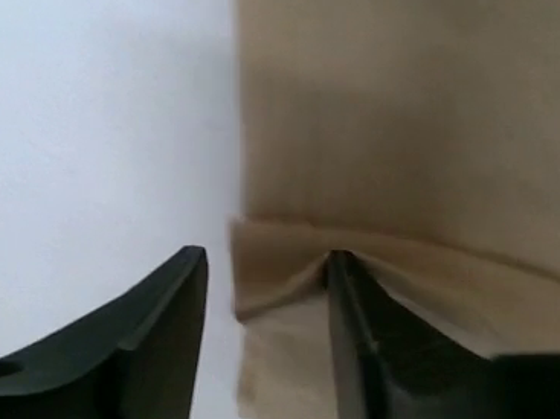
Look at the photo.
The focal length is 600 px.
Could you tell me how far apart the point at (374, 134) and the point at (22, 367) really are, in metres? Approximately 0.093 m
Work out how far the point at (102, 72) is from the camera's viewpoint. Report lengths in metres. Approximately 0.166 m
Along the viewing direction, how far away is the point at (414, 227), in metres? Approximately 0.153 m
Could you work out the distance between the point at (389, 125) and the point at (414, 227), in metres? Approximately 0.030 m
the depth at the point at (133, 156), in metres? Approximately 0.181 m
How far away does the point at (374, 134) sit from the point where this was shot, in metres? Approximately 0.142 m
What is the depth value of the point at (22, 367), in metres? Approximately 0.076 m
